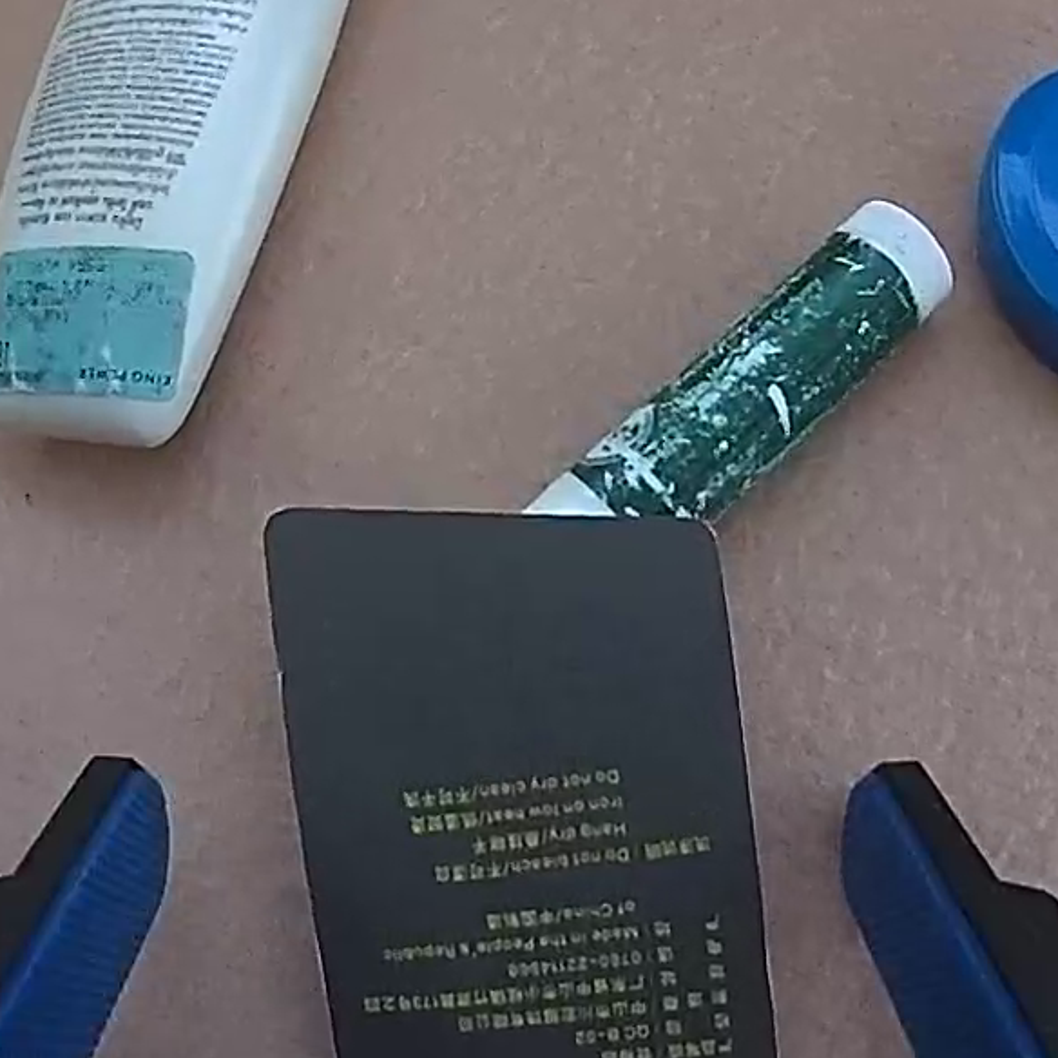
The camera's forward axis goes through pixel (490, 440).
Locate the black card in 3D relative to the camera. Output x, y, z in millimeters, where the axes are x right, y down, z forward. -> (4, 44, 115)
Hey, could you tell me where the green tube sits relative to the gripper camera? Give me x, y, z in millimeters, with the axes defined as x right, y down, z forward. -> (30, -14, 124)
